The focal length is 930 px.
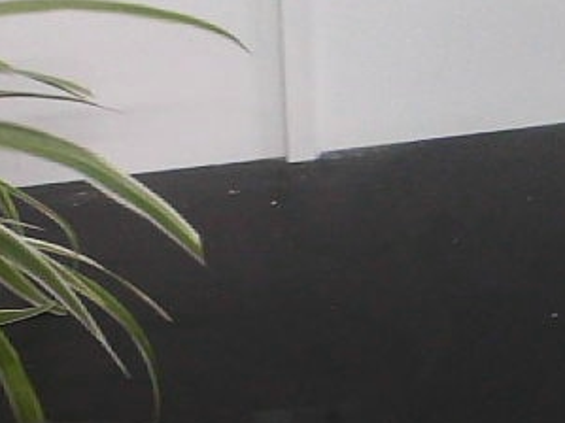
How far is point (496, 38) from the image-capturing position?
812 millimetres

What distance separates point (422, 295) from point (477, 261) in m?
0.058

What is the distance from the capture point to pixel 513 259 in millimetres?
658

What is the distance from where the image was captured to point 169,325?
60.2 centimetres

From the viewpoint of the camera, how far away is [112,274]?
0.660 meters

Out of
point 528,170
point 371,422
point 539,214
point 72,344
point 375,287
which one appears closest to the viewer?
point 371,422

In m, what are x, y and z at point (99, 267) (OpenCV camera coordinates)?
(-0.133, 0.041, 0.668)

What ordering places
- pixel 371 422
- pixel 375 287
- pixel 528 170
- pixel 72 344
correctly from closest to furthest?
pixel 371 422, pixel 72 344, pixel 375 287, pixel 528 170

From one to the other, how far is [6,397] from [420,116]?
452mm

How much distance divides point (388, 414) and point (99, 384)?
17.1cm

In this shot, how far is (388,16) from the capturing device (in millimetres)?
788

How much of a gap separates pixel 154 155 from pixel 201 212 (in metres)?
0.097

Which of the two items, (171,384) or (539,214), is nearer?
(171,384)

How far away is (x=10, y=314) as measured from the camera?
613mm

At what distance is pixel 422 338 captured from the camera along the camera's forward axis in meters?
0.579

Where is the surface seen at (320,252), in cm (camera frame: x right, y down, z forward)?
(2.7, 3.0, 67.9)

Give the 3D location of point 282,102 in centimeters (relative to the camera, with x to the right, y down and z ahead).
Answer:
(0.0, -9.3, 80.7)

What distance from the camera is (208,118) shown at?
80.3 cm

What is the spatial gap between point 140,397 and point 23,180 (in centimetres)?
32.2

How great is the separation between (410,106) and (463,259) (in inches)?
8.30

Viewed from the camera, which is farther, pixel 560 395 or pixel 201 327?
pixel 201 327

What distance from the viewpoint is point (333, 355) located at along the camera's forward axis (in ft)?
1.865

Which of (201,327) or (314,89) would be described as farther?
(314,89)
